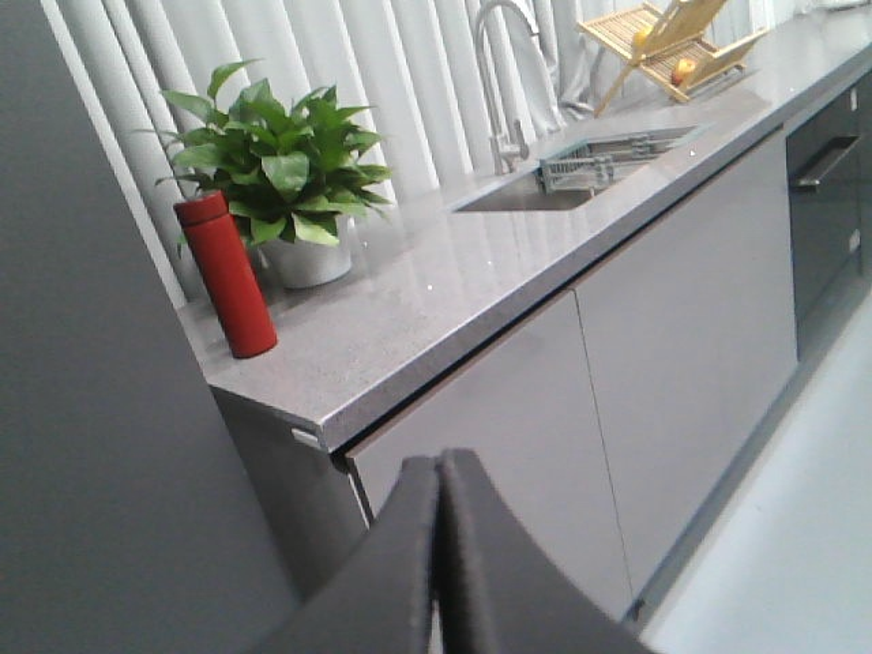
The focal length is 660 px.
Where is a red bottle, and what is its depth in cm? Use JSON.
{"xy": [225, 273], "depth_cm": 89.6}
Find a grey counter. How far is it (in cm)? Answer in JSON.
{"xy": [448, 293], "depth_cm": 99.4}
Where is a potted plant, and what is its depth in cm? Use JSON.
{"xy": [288, 179], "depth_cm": 100.1}
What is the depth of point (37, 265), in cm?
53.0
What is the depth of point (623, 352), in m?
1.194
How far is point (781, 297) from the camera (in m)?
1.767
